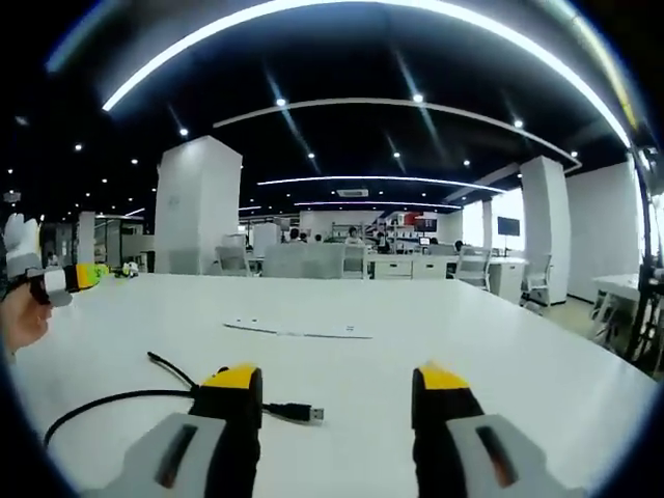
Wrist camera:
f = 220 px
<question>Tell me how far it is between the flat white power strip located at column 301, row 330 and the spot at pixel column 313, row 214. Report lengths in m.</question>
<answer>5.025 m</answer>
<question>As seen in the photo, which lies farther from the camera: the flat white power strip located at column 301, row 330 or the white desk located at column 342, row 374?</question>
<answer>the flat white power strip</answer>
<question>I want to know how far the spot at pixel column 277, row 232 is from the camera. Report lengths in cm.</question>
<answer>251.6 cm</answer>
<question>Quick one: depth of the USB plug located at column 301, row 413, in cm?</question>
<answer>16.7 cm</answer>
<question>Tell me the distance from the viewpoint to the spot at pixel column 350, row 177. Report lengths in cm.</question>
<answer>492.2 cm</answer>
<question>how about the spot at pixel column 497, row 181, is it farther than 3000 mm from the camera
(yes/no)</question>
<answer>yes</answer>
